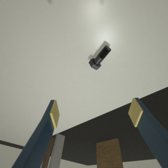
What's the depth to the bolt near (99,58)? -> 26.0 centimeters
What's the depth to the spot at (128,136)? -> 222.7 centimeters
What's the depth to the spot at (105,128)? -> 202.4 centimeters
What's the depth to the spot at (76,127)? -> 205.8 centimeters
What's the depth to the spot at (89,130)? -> 211.9 centimeters
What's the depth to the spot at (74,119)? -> 54.7 centimeters
